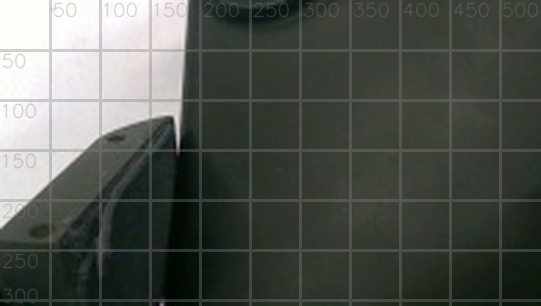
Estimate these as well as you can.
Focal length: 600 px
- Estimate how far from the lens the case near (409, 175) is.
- It's 7.9 centimeters away.
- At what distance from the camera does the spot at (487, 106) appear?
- 7.9 centimeters.
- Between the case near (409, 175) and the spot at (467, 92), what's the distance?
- Straight line: 1.4 centimeters.
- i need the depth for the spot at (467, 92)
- I'd estimate 8.0 centimeters.
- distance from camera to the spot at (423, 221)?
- 7.6 centimeters, roughly.
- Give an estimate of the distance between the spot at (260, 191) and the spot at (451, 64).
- Around 3.2 centimeters.
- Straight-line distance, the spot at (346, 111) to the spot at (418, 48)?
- It's about 1.4 centimeters.
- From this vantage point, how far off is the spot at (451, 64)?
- The spot at (451, 64) sits about 8.2 centimeters away.
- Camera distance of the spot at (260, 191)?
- It's roughly 8.4 centimeters from the lens.
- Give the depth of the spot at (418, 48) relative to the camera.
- I'd estimate 8.4 centimeters.
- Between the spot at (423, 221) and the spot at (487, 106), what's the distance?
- Estimated: 1.8 centimeters.
